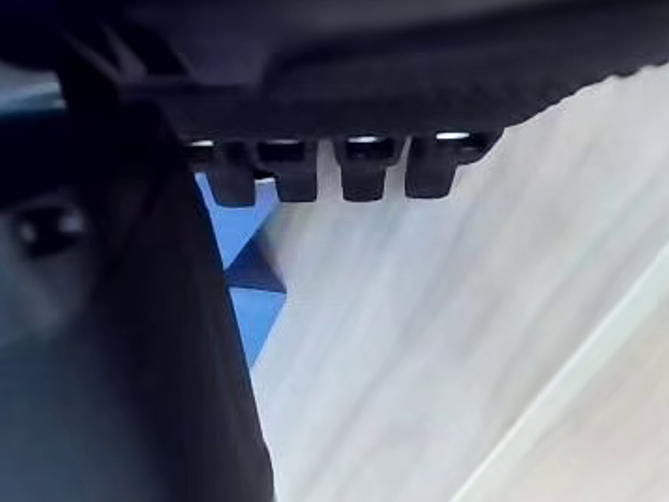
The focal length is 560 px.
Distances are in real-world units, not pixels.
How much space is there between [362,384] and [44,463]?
16.9 centimetres

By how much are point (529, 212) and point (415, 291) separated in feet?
0.16

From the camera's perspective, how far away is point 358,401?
0.694 feet

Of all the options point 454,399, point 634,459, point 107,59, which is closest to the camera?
point 107,59

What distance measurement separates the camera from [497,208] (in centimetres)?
16.6

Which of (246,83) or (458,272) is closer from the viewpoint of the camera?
(246,83)

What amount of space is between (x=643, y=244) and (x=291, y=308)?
15.2 cm

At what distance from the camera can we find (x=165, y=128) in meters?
0.06

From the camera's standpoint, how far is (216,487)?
61 mm

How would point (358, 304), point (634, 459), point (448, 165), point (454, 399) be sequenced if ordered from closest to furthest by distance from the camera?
point (448, 165)
point (454, 399)
point (358, 304)
point (634, 459)

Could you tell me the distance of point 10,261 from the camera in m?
0.04

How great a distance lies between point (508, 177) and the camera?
162mm

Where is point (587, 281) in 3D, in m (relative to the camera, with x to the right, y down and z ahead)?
(0.064, 0.008, 0.146)

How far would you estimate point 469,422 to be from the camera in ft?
0.56

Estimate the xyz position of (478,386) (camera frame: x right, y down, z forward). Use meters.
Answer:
(0.043, 0.041, 0.168)

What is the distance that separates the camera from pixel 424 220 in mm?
189

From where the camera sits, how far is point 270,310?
0.853 feet

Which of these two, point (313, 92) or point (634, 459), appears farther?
point (634, 459)

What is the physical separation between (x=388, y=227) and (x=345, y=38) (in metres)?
0.15

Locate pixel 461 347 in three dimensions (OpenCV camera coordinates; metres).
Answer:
(0.039, 0.030, 0.175)

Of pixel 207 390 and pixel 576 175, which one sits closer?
pixel 207 390

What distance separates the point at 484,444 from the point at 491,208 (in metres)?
0.07

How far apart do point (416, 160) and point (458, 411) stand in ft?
0.29
